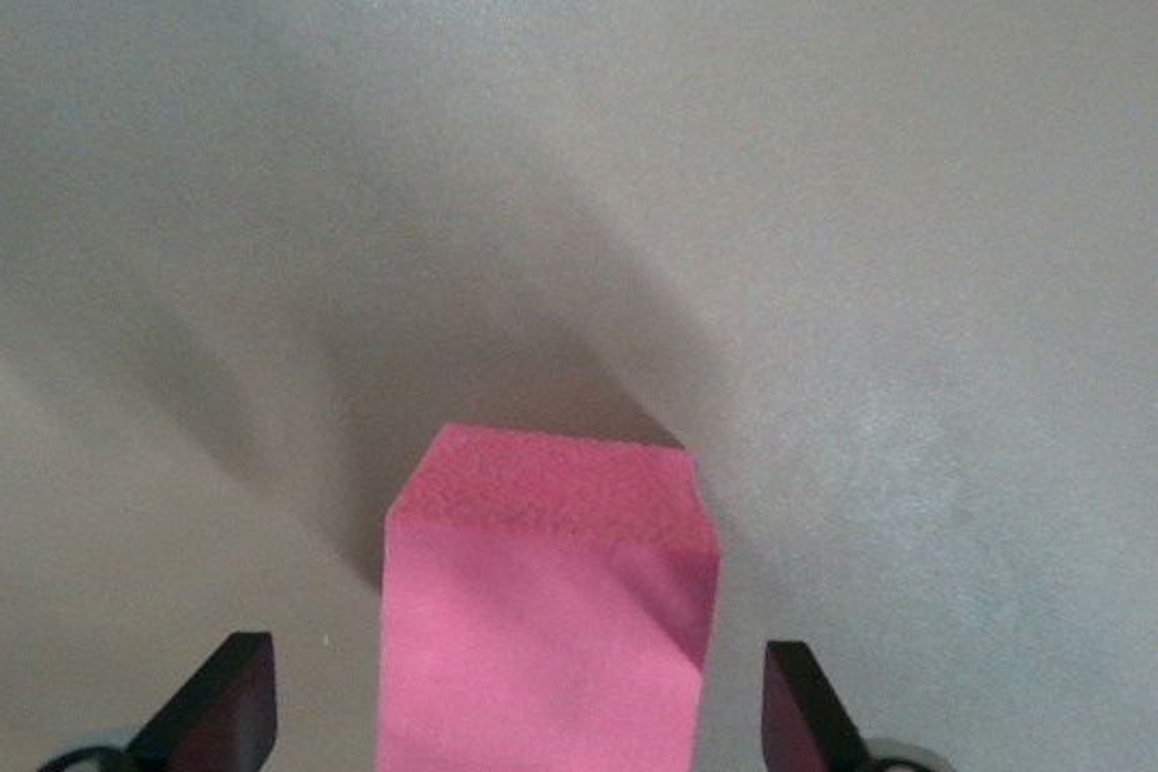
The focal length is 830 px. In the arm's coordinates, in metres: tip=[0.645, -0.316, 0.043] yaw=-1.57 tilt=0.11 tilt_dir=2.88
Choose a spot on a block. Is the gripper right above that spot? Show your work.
Block: pixel (543, 652)
Spot straight below the gripper: (520, 683)
Error right in the picture ≈ 0.006 m
Error up in the picture ≈ 0.014 m
Picture right, in the arm's axes = (cos(yaw), sin(yaw)) = (cos(-1.57), sin(-1.57)) = (0.001, -1.000)
Picture up, in the arm's axes = (-sin(yaw), cos(yaw)) = (1.000, 0.001)
Move = error right × picture right + error up × picture up = 0.006 × (0.001, -1.000) + 0.014 × (1.000, 0.001) = (0.014, -0.006) m
Goal = tip + move = (0.645, -0.316) + (0.014, -0.006) = (0.659, -0.322) m
Distance to move = √(0.014² + (-0.006)²) = 0.015 m
Lined up (within 0.02 m)? 0.015 < 0.02, so yes
